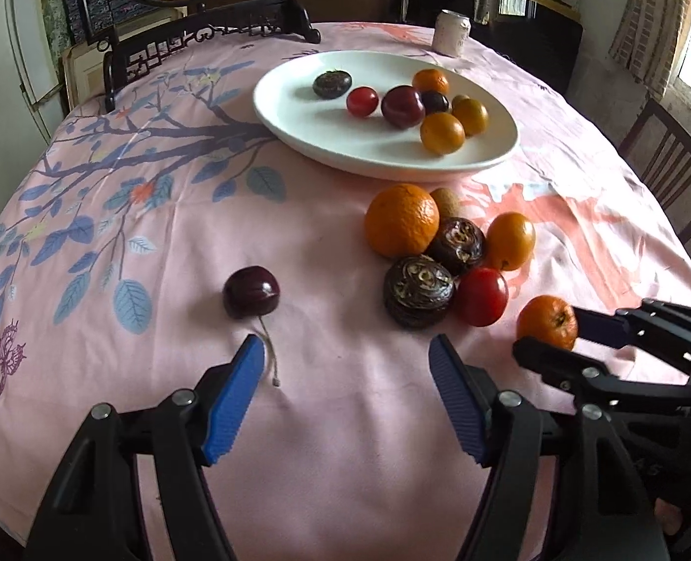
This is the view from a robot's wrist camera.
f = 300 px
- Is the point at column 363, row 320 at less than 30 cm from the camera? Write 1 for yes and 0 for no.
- 1
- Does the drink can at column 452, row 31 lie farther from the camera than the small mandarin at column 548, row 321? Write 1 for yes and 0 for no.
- 1
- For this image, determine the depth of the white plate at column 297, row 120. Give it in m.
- About 0.246 m.
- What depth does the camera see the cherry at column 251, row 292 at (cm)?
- About 14.6 cm.
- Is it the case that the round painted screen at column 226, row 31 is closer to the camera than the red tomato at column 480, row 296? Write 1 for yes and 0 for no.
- 0
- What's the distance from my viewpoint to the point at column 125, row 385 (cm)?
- About 13.0 cm.
